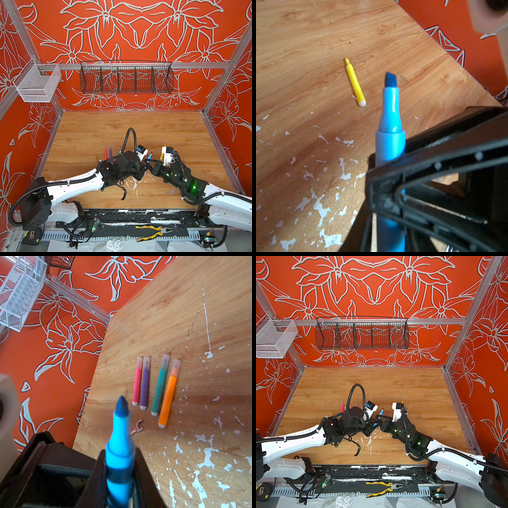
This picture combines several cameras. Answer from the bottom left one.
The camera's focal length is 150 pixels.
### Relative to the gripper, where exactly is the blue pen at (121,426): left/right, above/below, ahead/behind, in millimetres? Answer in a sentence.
Shift 1 millimeter to the right, 38 millimeters up and 14 millimeters back.

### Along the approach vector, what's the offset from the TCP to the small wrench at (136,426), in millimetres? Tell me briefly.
198 millimeters more.

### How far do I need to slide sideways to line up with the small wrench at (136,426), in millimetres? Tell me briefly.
Roughly 41 millimeters to the right.

